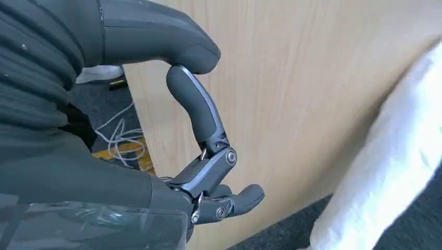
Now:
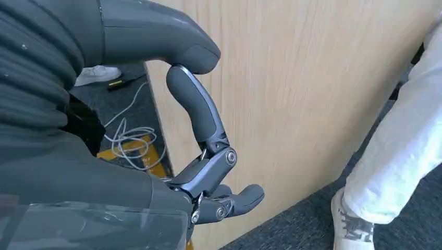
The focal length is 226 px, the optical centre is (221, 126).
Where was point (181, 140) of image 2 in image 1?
[165, 156]
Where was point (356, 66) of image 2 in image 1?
[354, 84]
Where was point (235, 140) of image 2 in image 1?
hidden
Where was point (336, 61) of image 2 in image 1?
[332, 79]
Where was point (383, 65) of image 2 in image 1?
[383, 82]
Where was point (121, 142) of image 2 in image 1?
[118, 143]
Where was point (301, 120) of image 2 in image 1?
[295, 136]
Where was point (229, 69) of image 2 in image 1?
[215, 86]
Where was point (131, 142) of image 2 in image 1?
[128, 143]
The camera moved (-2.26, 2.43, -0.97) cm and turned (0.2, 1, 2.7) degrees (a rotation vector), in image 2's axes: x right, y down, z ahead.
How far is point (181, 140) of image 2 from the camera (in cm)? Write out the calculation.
Same point in image 1: (165, 156)
Lens distortion: small
Without the rotation = (165, 156) rotated by (-0.2, -1, -2.7) degrees = (162, 160)
Parallax in y = 160 − 140 = 20 px
Pixels from centre = 160 − 126 = 34 px
Depth = (focal length × move down − pixels from centre × move ahead) / parallax = (226 × 2.43 − 34 × (-0.97)) / 20 = (549.18 − (-32.98)) / 20 = 582.16 / 20 = 29.1 cm
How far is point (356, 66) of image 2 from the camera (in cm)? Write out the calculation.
Same point in image 1: (354, 84)
Lens distortion: small
Without the rotation = (354, 84) rotated by (-0.2, -1, -2.7) degrees = (347, 79)
Parallax in y = 79 − 66 = 13 px
Pixels from centre = 79 − 126 = -47 px
Depth = (focal length × move down − pixels from centre × move ahead) / parallax = (226 × 2.43 − (-47) × (-0.97)) / 13 = (549.18 − 45.59) / 13 = 503.59 / 13 = 38.7 cm
